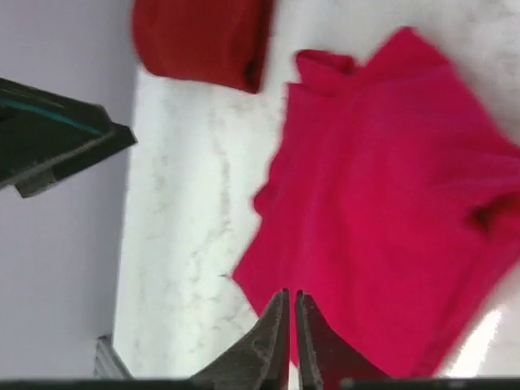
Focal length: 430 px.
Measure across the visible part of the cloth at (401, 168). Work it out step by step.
Physical size: about 17.7 cm
Edges: (304, 289), (466, 88)
Apparent size = sqrt((466 - 304)^2 + (289 - 88)^2) = 258 px
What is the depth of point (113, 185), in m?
0.697
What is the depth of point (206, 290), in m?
0.503
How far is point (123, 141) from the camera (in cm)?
27.3
